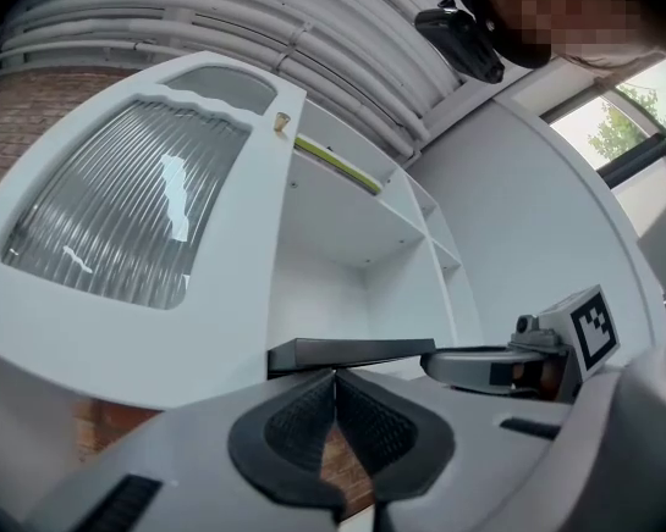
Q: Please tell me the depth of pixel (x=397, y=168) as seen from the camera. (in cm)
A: 62.0 centimetres
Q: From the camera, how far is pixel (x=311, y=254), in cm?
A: 51.1 centimetres
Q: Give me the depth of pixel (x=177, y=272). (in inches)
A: 4.1 inches
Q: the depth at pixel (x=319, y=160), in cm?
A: 29.0 centimetres
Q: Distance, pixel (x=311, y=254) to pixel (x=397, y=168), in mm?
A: 453 millimetres
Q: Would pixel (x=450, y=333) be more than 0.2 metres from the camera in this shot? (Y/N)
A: Y
